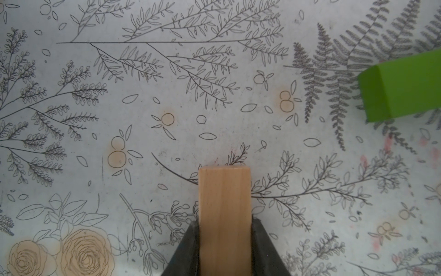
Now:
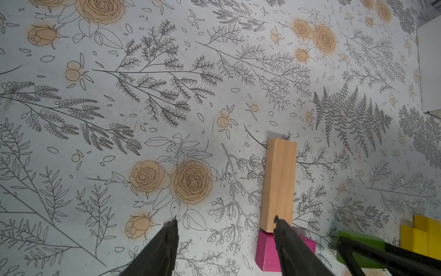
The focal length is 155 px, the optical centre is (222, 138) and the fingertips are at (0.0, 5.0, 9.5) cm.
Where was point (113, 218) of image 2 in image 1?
out of view
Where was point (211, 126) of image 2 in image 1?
[100, 171]
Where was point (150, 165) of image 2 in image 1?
[28, 246]
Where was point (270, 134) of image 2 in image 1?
[204, 158]
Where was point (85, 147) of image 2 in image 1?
out of view
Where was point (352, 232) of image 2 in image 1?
out of view
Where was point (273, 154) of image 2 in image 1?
[199, 200]
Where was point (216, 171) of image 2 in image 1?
[118, 239]
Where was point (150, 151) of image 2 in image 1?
[25, 227]
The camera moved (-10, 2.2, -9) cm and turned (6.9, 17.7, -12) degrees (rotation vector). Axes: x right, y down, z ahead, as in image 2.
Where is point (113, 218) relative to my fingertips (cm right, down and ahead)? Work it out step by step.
Match in image 1: out of view, so can't triangulate
Depth by eye ~ 12.7 cm
Right of the camera ~ -8.9 cm
Down from the camera ~ 6.1 cm
Offset = (right, down, depth) - fingertips = (-8.9, 6.1, 12.7) - (0.0, 5.0, 9.5) = (-8.9, 1.1, 3.2) cm
Between the fingers? no
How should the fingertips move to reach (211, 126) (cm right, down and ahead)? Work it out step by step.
Match in image 1: (100, 171)
Lens distortion: small
With the camera's turn undone = (100, 171) rotated by (-6.9, -17.7, 12) degrees = (-23, 164)
Shift in x = -23 - 211 = -234 px
Pixels from centre = -23 - 222 = -245 px
Depth = (focal length * move right - pixels from centre * move ahead) / shift = (155 * (-10) - (-245) * (-9)) / (-234) = (-1550 - 2205) / (-234) = -3755 / (-234) = 16.0 cm
Right of the camera = (x - centre x) * depth / focal length = (211 - 222) * 16.0 / 155 = -1.1 cm
Down from the camera = (y - centre y) * depth / focal length = (126 - 138) * 16.0 / 155 = -1.2 cm
Offset = (right, down, depth) - fingertips = (-1.1, -1.2, 16.0) - (0.0, 5.0, 9.5) = (-1.1, -6.2, 6.5) cm
Between the fingers? no
